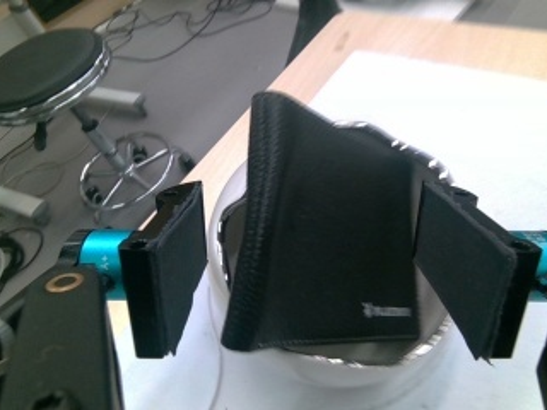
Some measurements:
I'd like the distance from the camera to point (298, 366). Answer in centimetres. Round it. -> 16cm
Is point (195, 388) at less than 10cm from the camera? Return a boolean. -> false
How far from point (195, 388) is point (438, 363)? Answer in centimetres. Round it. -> 15cm
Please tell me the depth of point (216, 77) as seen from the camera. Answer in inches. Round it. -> 64in
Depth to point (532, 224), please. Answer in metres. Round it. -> 0.25m
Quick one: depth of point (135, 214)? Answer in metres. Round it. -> 1.21m
